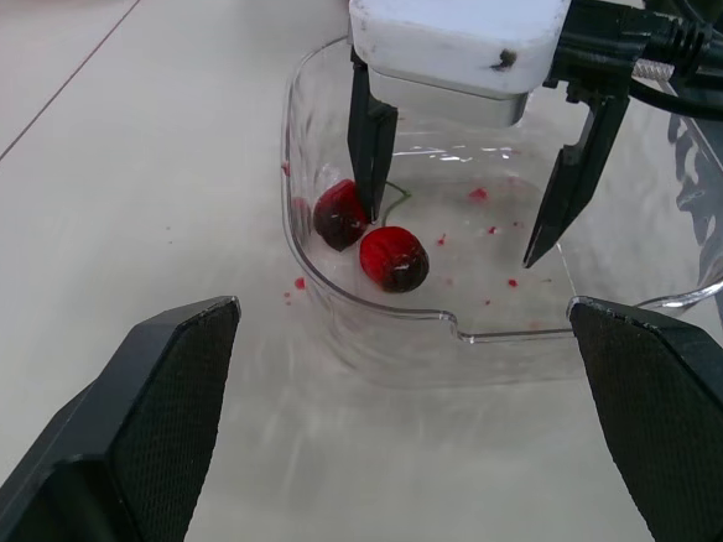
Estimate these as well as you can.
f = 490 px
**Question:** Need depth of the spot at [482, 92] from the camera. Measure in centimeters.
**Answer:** Around 10.8 cm.

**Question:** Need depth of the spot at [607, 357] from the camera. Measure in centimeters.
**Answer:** Around 8.7 cm.

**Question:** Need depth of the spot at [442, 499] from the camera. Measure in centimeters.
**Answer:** Around 18.1 cm.

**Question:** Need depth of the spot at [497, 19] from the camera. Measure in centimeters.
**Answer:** Around 10.0 cm.

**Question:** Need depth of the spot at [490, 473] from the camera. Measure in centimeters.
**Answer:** Around 18.7 cm.

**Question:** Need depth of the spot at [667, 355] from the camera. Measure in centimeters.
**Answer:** Around 7.0 cm.

